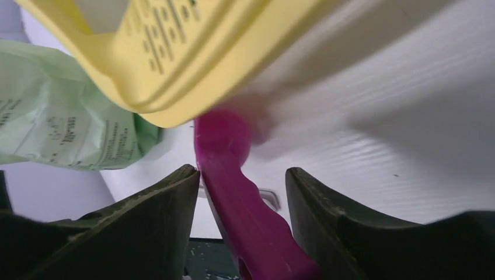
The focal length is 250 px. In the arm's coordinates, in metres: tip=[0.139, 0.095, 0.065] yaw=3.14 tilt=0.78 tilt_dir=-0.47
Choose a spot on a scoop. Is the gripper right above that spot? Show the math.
Scoop: pixel (270, 258)
Going straight down, the gripper lands at: (298, 130)
Error right in the picture ≈ 0.053 m (measured parallel to the ground, though from here the point appears left of the landing spot)
Error up in the picture ≈ 0.015 m (measured parallel to the ground, though from here the point appears below the landing spot)
Picture right, in the arm's axes = (cos(yaw), sin(yaw)) = (cos(3.14), sin(3.14)) = (-1.000, 0.002)
Picture up, in the arm's axes = (-sin(yaw), cos(yaw)) = (-0.002, -1.000)
Move = error right · picture right + error up · picture up = 0.053 · (-1.000, 0.002) + 0.015 · (-0.002, -1.000) = (-0.053, -0.015) m
New position = tip + move = (0.139, 0.095) + (-0.053, -0.015) = (0.086, 0.080) m
Distance to move = √((-0.053)² + (-0.015)²) = 0.055 m
Lined up (within 0.02 m)? 0.055 ≥ 0.02, so no
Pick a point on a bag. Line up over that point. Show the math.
Bag: pixel (66, 129)
Going straight down, the gripper lands at: (298, 130)
Error right in the picture ≈ -0.212 m
Error up in the picture ≈ -0.036 m
Picture right, in the arm's axes = (cos(yaw), sin(yaw)) = (cos(3.14), sin(3.14)) = (-1.000, 0.002)
Picture up, in the arm's axes = (-sin(yaw), cos(yaw)) = (-0.002, -1.000)
Move = error right · picture right + error up · picture up = -0.212 · (-1.000, 0.002) + (-0.036) · (-0.002, -1.000) = (0.212, 0.036) m
New position = tip + move = (0.139, 0.095) + (0.212, 0.036) = (0.351, 0.131) m
Distance to move = √(0.212² + 0.036²) = 0.215 m
Lined up before the move (within 0.02 m)? 0.215 ≥ 0.02, so no
